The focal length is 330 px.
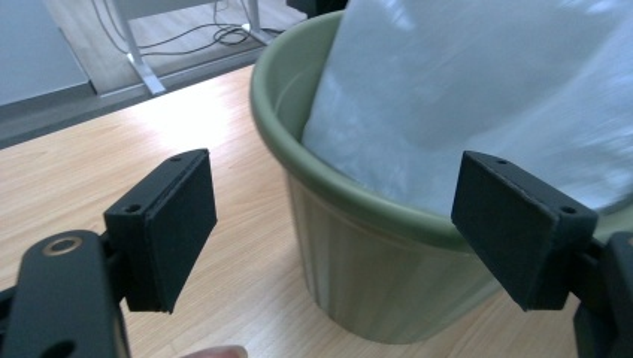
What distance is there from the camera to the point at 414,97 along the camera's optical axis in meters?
0.194

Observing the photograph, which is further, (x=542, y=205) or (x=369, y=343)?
(x=369, y=343)

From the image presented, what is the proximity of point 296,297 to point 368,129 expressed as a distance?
173 millimetres

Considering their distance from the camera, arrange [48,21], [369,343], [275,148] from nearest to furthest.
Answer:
[275,148], [369,343], [48,21]

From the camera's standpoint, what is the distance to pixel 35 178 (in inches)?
15.17

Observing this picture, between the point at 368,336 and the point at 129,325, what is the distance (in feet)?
0.659

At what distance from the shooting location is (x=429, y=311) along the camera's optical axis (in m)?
0.188

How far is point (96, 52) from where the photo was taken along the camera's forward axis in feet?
6.080

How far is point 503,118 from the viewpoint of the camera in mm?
173

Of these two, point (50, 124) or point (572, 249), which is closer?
point (572, 249)

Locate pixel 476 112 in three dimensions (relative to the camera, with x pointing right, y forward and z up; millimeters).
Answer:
(89, 179, 37)

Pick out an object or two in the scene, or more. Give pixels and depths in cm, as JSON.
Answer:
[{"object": "bag", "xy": [462, 90], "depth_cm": 18.2}]

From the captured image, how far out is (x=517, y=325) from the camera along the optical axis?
0.917 feet

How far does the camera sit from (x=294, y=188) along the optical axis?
0.561ft

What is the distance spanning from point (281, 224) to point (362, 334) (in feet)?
0.451

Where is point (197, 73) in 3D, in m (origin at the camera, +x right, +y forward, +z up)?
(-0.646, 1.759, 0.573)

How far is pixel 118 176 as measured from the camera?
0.389m

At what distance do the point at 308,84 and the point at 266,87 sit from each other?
7.7 cm
